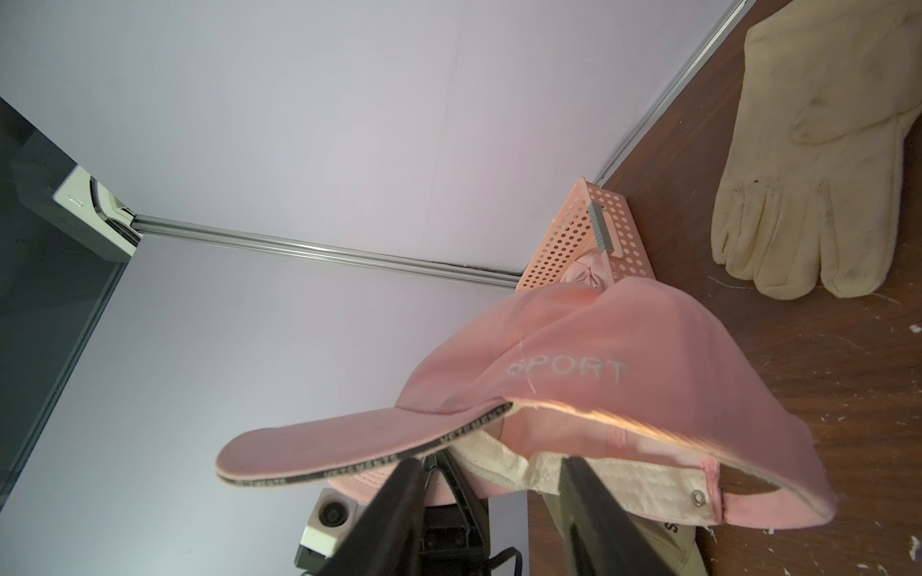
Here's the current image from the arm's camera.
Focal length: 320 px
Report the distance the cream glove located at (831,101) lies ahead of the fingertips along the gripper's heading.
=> 8.7 inches.
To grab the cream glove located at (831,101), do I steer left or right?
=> Right, as far as I can tell.
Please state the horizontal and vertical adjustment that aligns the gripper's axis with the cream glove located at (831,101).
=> The gripper should go 10.6 inches to the right and 3.9 inches up.
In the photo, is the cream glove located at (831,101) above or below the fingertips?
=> The cream glove located at (831,101) appears above the fingertips in the photo.
